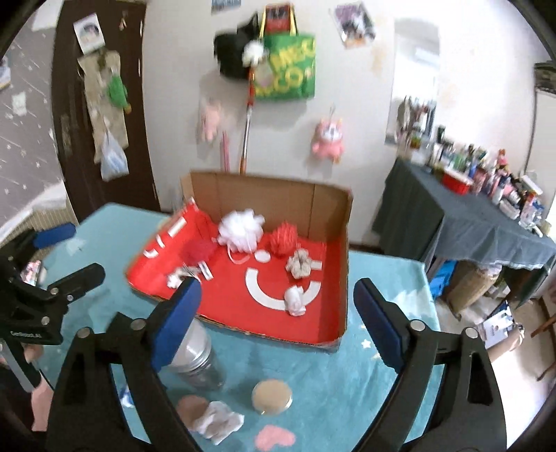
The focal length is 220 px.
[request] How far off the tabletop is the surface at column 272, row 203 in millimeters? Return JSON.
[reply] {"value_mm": 83}
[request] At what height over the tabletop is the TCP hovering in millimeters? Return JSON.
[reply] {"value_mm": 200}
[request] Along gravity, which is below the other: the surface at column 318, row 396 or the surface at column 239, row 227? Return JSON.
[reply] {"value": "surface at column 318, row 396"}
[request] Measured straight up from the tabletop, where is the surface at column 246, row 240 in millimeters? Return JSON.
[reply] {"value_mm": 38}
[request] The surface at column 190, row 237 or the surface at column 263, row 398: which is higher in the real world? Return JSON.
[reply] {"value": "surface at column 263, row 398"}
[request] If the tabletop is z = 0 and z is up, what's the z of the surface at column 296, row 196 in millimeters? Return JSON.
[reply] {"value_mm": 105}
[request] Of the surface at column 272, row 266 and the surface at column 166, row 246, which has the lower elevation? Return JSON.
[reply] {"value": "surface at column 272, row 266"}
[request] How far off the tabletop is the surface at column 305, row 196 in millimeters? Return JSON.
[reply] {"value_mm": 108}
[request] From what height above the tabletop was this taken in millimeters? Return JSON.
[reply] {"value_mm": 303}
